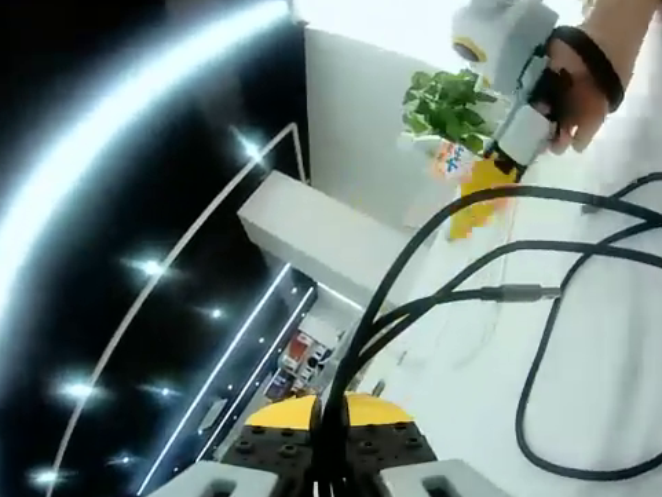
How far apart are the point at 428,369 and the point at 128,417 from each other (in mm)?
4560

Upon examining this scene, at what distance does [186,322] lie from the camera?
346.8cm

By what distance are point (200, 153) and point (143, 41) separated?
1.272 metres

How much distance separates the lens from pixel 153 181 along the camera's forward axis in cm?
215.6

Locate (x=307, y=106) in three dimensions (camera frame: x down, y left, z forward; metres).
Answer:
(-1.743, 0.284, 3.264)

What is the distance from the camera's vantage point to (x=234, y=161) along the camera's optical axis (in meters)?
2.929

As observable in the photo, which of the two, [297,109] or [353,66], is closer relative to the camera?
[353,66]

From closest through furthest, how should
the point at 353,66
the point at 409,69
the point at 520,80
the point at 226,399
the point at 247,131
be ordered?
1. the point at 520,80
2. the point at 409,69
3. the point at 353,66
4. the point at 247,131
5. the point at 226,399

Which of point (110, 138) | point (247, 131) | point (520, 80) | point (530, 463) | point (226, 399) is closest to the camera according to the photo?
point (530, 463)

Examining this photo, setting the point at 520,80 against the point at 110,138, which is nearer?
the point at 520,80

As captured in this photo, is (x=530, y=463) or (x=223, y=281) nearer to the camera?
(x=530, y=463)

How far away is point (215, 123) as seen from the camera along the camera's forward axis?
2402 mm

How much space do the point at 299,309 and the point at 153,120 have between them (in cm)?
423.9

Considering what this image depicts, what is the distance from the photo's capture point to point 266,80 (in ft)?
8.426

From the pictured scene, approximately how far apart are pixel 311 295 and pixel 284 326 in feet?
2.633

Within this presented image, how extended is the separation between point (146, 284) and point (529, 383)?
3.206 meters

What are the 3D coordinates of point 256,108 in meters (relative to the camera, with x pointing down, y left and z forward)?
(-1.471, 0.772, 2.717)

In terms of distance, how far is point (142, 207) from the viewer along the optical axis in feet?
7.161

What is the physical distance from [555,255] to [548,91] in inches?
5.67

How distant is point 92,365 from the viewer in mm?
2186

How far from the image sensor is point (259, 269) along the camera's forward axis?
4.468m

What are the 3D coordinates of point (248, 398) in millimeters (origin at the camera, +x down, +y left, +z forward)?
(2793, 1539, 4748)

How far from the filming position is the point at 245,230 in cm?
373.5
